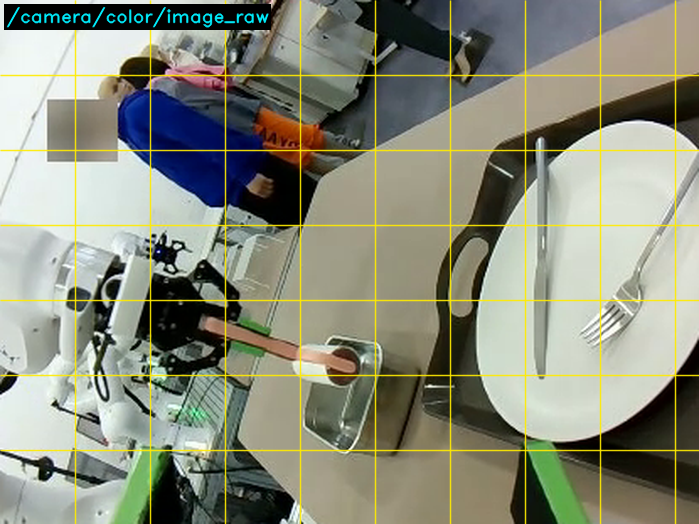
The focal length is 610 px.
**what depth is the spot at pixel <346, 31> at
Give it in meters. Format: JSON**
{"estimate_m": 3.94}

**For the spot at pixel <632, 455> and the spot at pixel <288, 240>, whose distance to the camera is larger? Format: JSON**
{"estimate": "spot at pixel <288, 240>"}

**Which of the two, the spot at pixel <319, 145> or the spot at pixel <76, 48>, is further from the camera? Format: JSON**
{"estimate": "spot at pixel <76, 48>"}

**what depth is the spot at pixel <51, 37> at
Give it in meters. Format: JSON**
{"estimate_m": 4.26}

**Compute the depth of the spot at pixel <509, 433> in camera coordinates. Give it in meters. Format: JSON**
{"estimate_m": 0.48}

